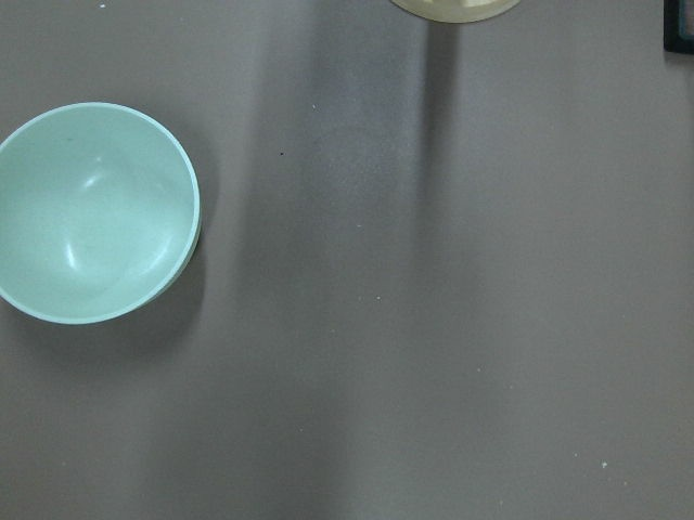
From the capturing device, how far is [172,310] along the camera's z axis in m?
0.342

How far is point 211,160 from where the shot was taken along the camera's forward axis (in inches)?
14.28

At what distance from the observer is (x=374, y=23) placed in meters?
0.383

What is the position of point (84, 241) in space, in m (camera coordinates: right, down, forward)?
(-0.182, -0.012, 0.345)

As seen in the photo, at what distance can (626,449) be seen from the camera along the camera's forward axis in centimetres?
32.9

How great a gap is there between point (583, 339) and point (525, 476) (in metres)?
0.099

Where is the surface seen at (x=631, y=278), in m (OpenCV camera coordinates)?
(0.198, 0.014, 0.350)

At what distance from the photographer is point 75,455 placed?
1.063ft

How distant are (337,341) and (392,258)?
0.069 metres

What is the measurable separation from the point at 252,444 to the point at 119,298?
129 millimetres

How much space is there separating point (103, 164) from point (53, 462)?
0.657 ft

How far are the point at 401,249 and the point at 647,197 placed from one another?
0.182 meters

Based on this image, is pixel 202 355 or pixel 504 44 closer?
pixel 202 355

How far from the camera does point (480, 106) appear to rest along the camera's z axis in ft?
1.220

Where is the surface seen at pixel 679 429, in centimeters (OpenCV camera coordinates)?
(22.0, 11.4, 33.2)

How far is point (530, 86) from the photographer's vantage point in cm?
37.5

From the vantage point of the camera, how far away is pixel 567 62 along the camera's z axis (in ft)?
1.244

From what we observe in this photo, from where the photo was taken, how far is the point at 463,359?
0.338 metres

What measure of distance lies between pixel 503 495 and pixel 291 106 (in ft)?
1.000

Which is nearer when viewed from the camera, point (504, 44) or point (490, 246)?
point (490, 246)
